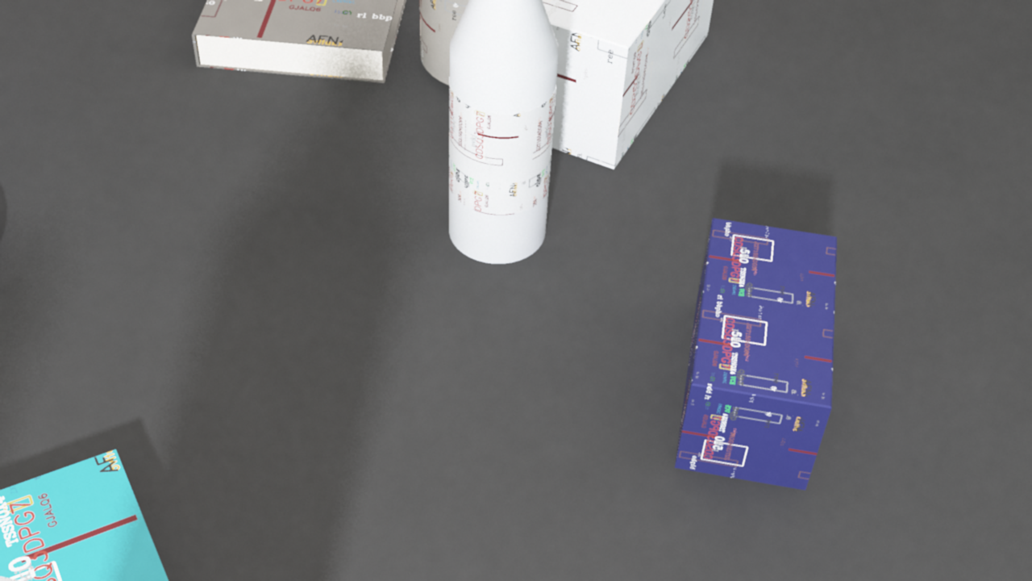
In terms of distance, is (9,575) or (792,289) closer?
(9,575)

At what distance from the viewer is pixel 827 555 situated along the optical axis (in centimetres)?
69.7

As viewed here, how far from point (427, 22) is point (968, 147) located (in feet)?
1.229

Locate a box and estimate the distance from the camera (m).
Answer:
(617, 68), 0.843 m

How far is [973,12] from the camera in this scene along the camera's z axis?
1.042 meters

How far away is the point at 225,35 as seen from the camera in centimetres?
93.9

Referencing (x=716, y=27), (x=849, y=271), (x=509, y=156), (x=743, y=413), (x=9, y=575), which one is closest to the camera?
(x=9, y=575)

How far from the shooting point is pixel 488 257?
831 mm

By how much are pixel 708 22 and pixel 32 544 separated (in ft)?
1.942

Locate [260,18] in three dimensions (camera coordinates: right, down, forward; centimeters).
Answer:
(-17.8, -18.9, 95.5)

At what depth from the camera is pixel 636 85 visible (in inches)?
34.54

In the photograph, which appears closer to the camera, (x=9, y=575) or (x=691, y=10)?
(x=9, y=575)

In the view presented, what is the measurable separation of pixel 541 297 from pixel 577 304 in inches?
0.87

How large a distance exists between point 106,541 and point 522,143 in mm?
305

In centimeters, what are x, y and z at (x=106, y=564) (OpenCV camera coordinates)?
(-19.3, 12.9, 65.0)

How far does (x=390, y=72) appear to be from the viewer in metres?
0.963

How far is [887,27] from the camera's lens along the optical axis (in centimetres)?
102.4

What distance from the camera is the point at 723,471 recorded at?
72.6cm
